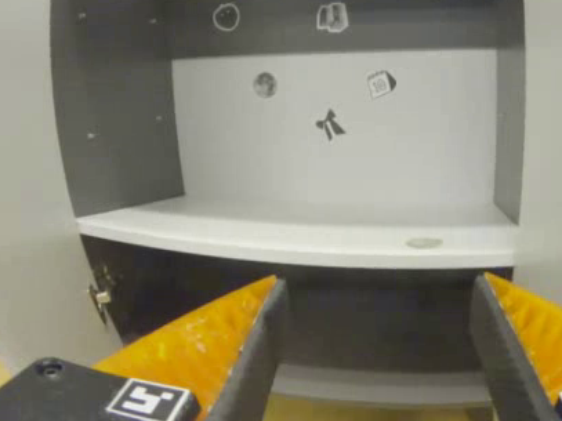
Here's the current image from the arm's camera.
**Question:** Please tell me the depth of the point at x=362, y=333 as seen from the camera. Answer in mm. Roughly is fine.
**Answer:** 529 mm.

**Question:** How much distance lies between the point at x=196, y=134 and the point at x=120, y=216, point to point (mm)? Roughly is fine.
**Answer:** 215 mm.

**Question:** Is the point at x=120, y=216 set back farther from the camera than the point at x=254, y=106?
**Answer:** No.

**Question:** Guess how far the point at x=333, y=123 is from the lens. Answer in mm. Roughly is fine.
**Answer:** 584 mm.

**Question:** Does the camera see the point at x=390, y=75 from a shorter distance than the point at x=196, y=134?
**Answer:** Yes.

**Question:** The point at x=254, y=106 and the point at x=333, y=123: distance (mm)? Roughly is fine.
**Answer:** 119 mm.

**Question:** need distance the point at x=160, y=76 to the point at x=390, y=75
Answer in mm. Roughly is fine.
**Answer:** 341 mm.

